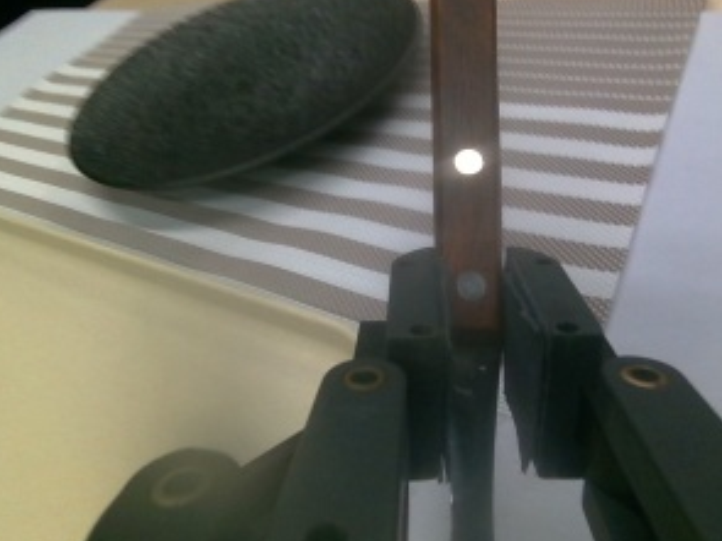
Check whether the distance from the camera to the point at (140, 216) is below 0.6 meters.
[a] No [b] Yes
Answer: b
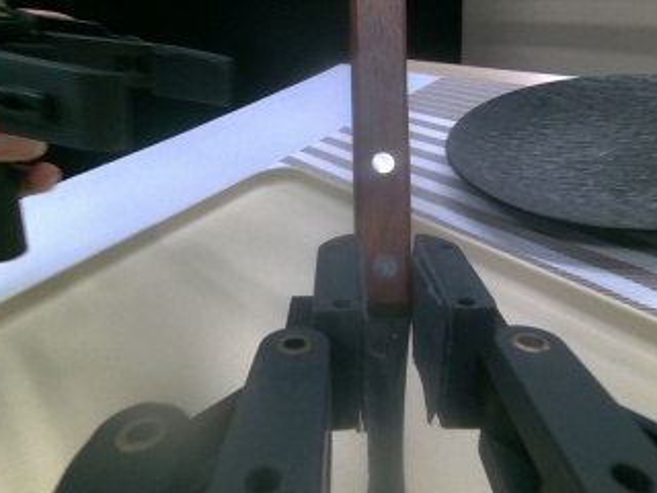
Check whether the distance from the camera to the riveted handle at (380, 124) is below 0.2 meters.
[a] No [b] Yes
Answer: b
